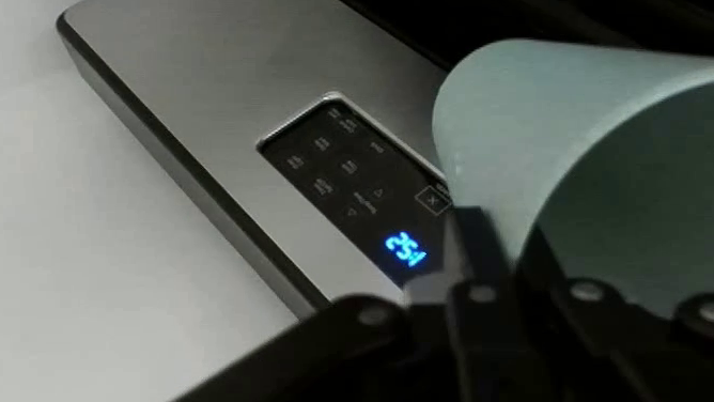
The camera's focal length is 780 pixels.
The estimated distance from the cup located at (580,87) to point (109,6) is 19.5 inches.
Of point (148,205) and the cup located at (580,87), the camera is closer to the cup located at (580,87).
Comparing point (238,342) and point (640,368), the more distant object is point (238,342).
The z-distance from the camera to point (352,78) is 20.1 inches.
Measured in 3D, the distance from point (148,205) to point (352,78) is 7.5 inches.
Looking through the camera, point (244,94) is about 20.0 inches away.
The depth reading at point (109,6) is 23.0 inches.
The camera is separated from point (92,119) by 25.6 inches.
